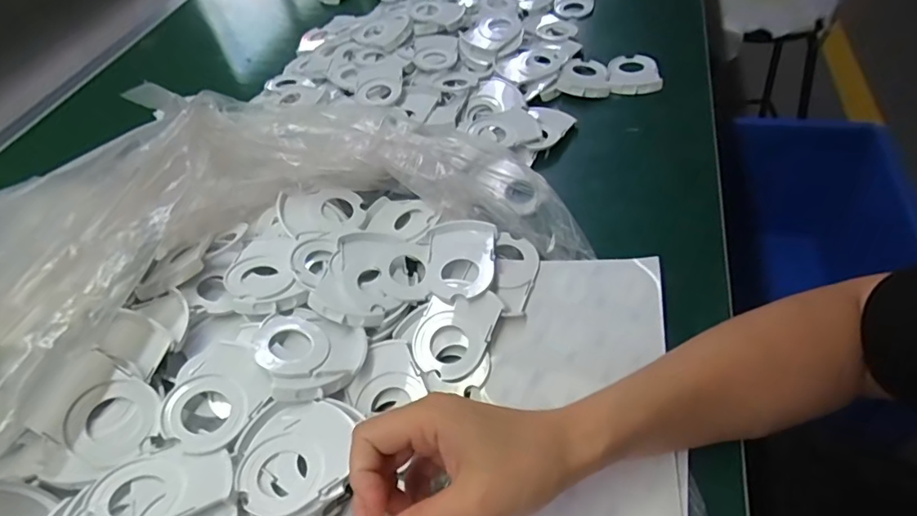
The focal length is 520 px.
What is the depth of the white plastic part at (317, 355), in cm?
38.1
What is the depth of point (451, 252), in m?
0.423
